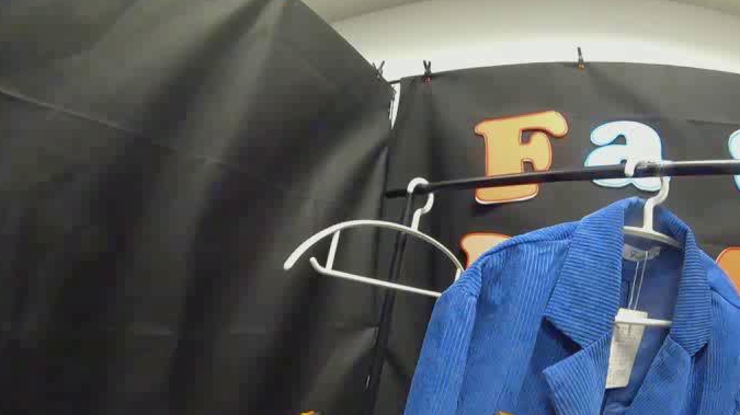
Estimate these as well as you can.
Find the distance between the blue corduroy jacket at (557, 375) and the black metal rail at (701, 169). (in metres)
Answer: Approximately 0.301 m
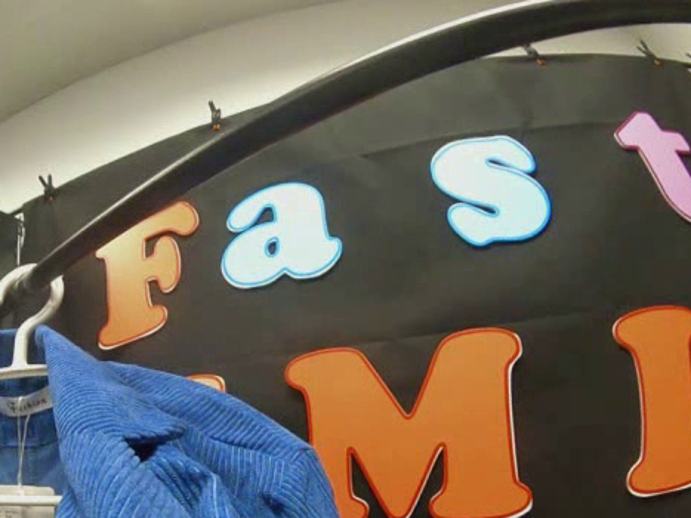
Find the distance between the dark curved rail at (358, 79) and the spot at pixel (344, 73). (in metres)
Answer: Approximately 0.006 m
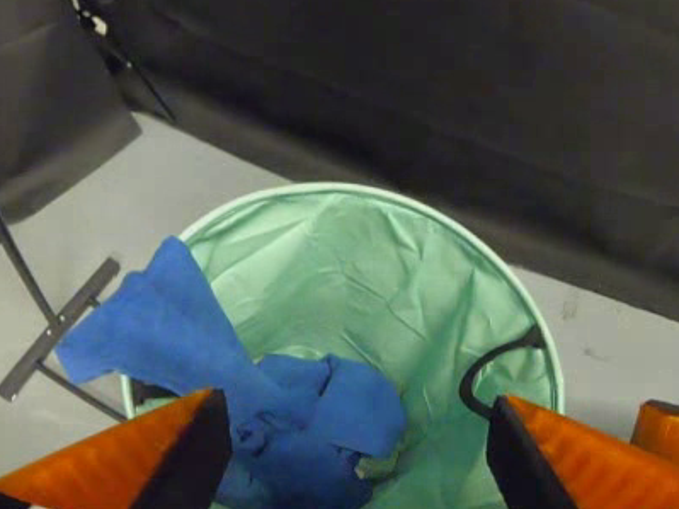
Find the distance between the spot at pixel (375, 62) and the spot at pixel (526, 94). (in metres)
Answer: Approximately 0.215 m
